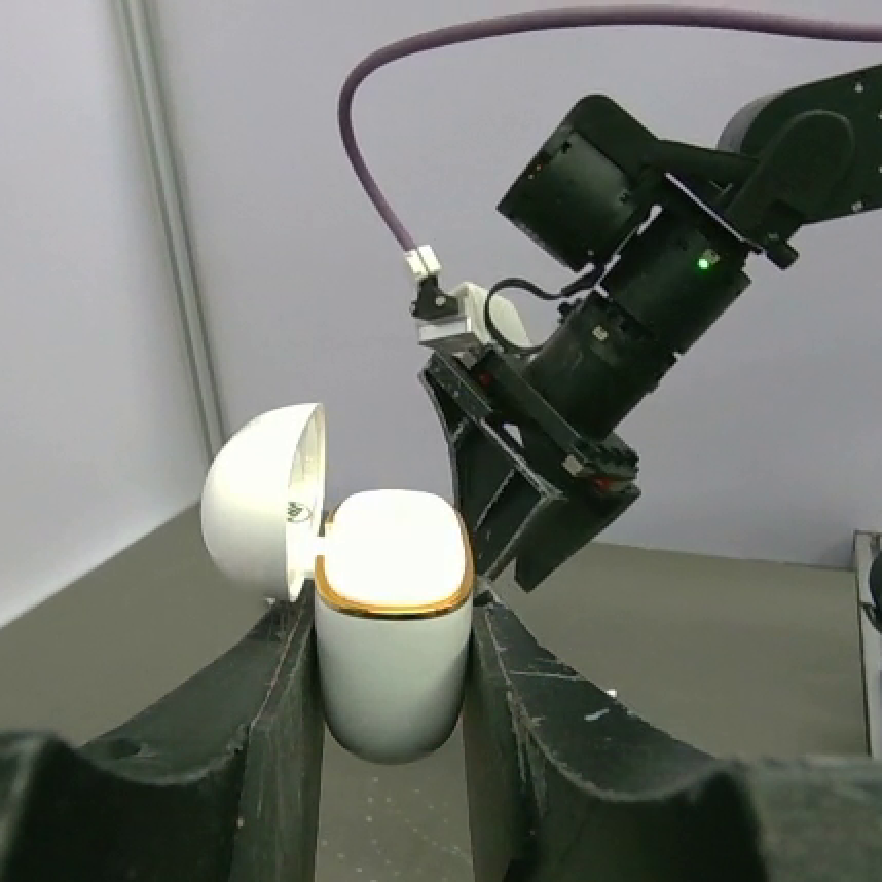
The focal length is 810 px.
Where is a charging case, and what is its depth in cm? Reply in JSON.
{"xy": [389, 564], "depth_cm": 11.7}
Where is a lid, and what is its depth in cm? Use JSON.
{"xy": [262, 502], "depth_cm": 12.6}
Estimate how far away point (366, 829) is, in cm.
47.8
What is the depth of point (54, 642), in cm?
71.3
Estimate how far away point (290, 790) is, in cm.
9.1
